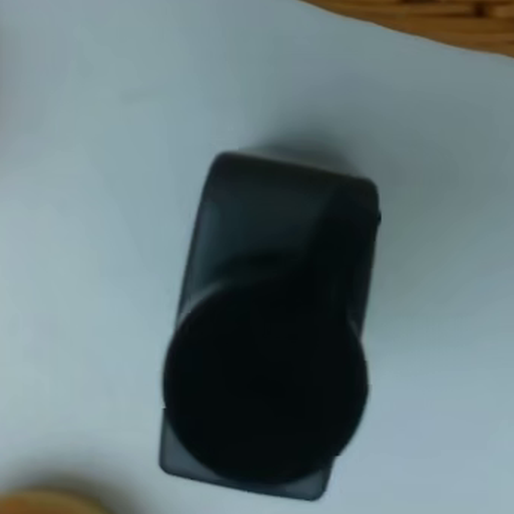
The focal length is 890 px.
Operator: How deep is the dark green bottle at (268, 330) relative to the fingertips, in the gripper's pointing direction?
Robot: 2.4 cm
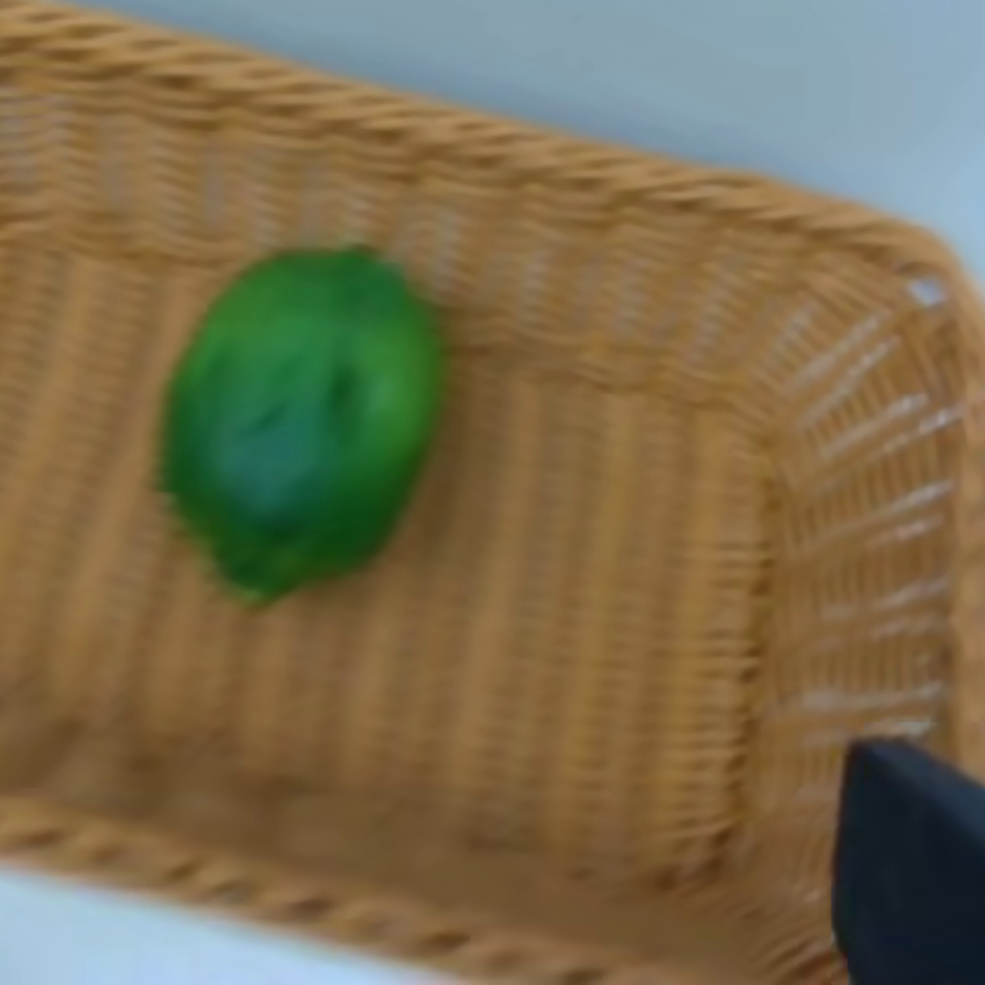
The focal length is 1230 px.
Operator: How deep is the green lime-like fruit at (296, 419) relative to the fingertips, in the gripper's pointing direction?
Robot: 14.9 cm
